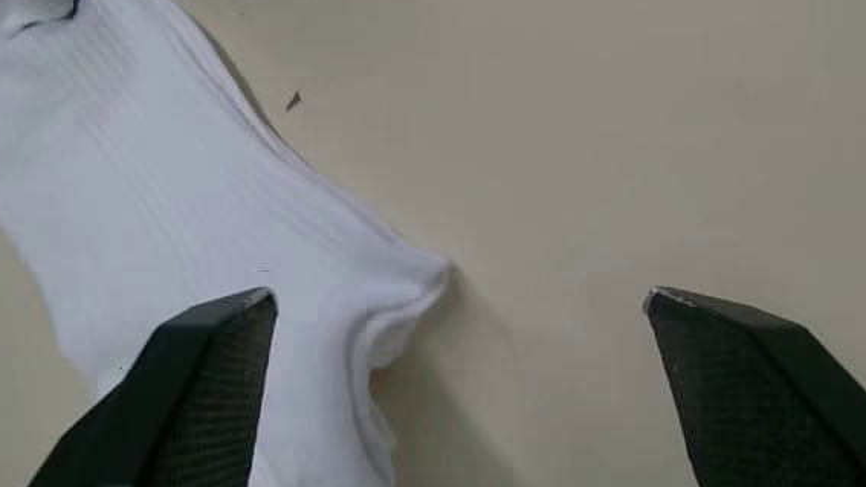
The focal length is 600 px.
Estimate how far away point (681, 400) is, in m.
0.091
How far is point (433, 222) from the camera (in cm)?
16.6
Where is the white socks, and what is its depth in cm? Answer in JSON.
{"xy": [187, 232], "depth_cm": 17.7}
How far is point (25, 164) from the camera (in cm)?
20.2
